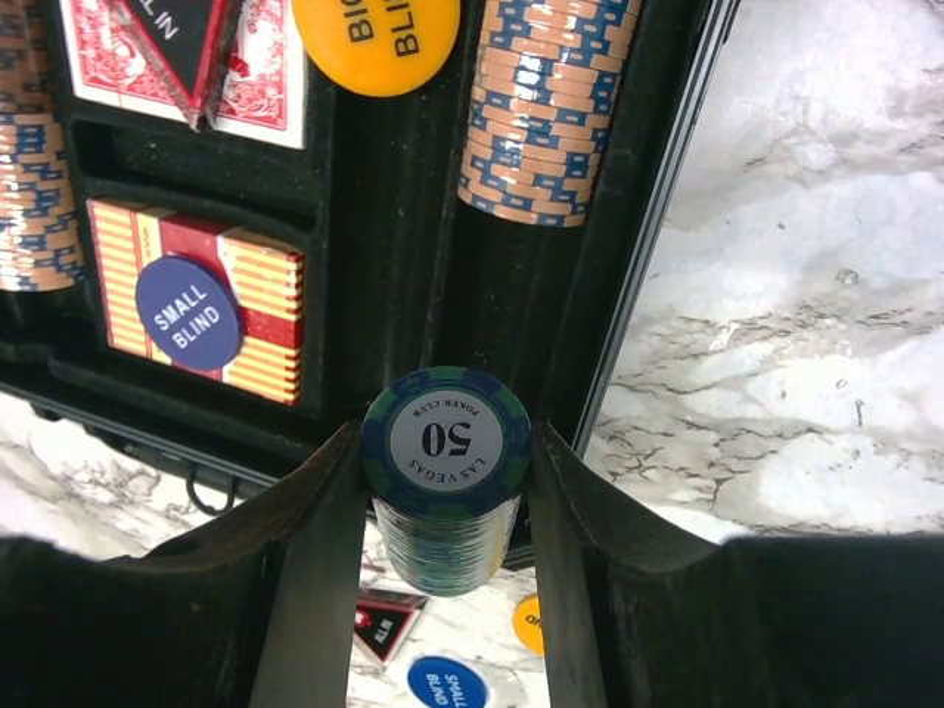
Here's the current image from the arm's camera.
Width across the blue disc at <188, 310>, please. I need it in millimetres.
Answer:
Something like 47 mm.
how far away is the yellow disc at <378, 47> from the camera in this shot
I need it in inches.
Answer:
Maybe 6.7 in.
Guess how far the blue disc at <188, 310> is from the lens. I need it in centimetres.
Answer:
Depth: 22.4 cm.
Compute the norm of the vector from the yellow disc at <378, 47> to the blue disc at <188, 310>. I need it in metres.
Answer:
~0.123 m
